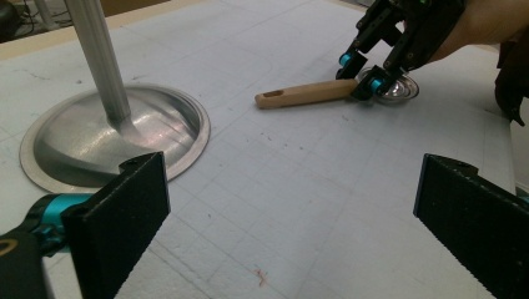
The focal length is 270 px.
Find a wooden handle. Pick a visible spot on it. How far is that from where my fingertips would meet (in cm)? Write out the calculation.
Where the fingertips would meet: at (287, 167), depth: about 11.4 cm
Wooden handle: at (330, 90), depth: about 30.9 cm
Ahead = object depth - fingertip depth = 30.9 - 11.4 = 19.5 cm
Right of the fingertips: about 6.5 cm
Down from the fingertips: about -7.5 cm
Distance = sqrt(ahead^2 + right^2 + down^2) = sqrt(19.5^2 + 6.5^2 + (-7.5)^2) = 21.9 cm
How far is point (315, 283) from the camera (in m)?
0.17
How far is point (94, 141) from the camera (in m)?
0.22
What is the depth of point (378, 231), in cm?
19.9
